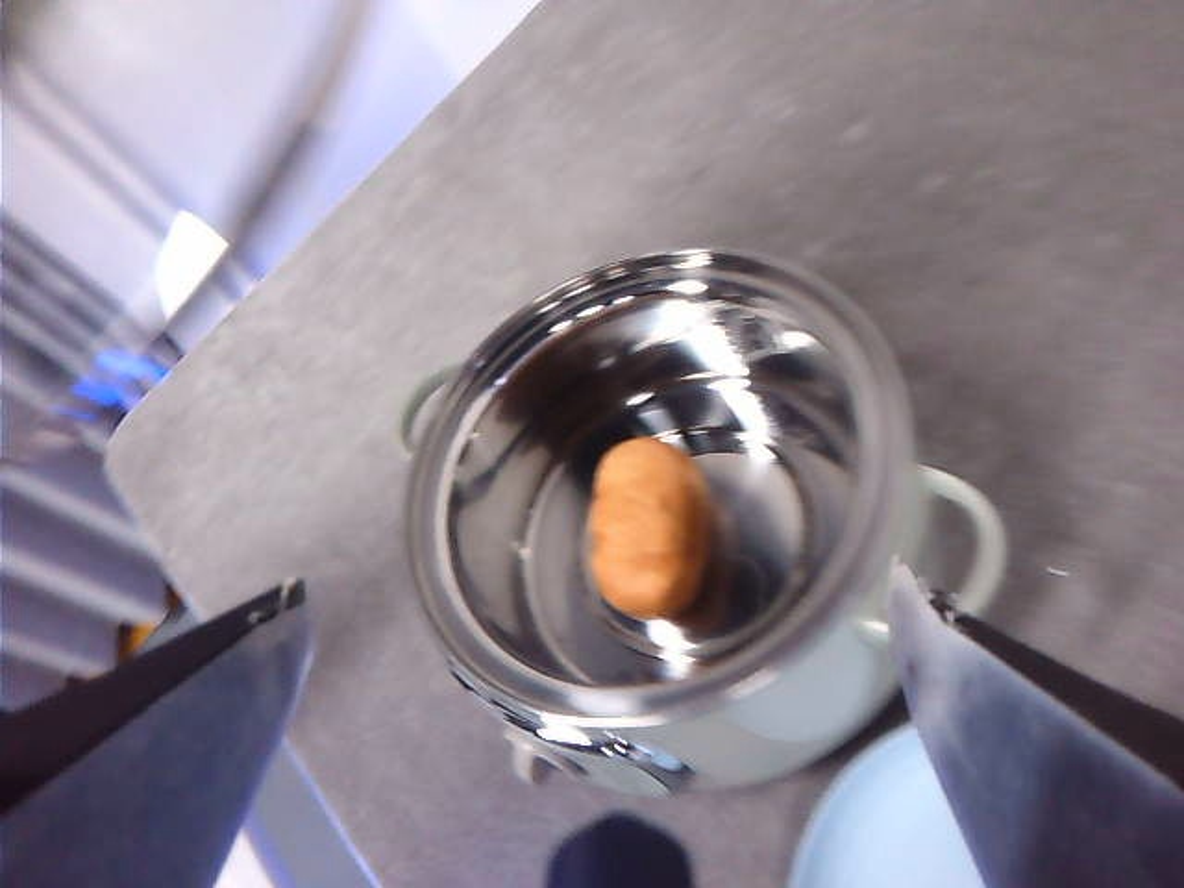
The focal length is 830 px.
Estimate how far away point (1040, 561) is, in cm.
41.7
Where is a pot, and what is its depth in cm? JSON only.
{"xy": [740, 724], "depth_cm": 32.7}
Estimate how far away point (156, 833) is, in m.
0.084
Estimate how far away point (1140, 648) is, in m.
0.383
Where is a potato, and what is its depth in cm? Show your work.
Position in the image: (648, 528)
Endpoints: (650, 437), (650, 620)
Apparent size = 620 - 437 = 183 px
Real size ≈ 8.8 cm
Distance = focal length * real size / apparent size = 830 * 8.8 / 183 = 39.9 cm
